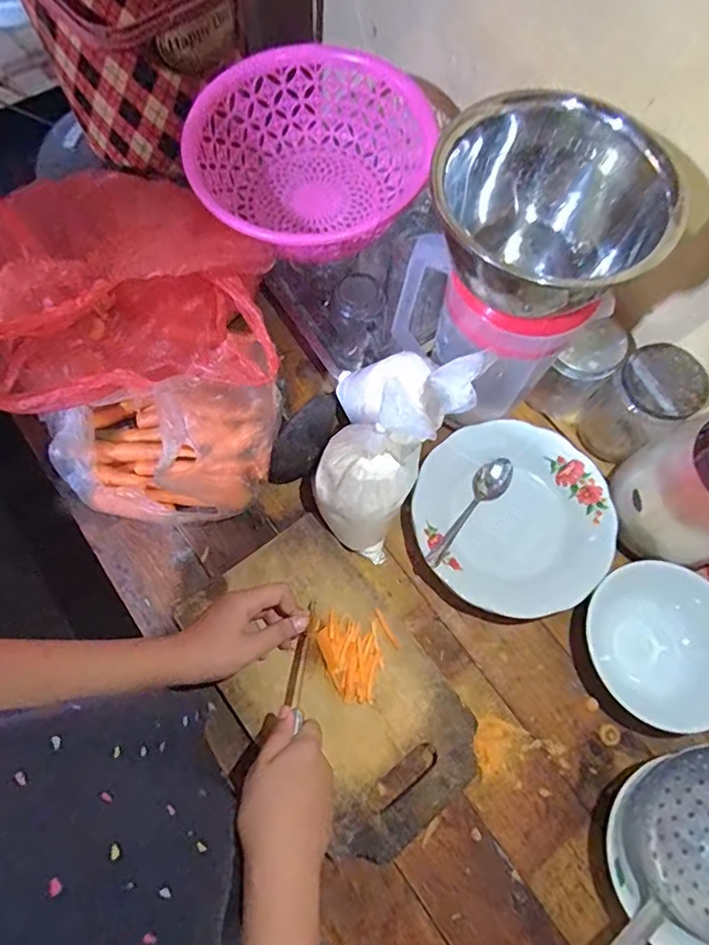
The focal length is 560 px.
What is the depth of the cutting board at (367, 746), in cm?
55.0
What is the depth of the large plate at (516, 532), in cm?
59.1
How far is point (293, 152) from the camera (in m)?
0.59
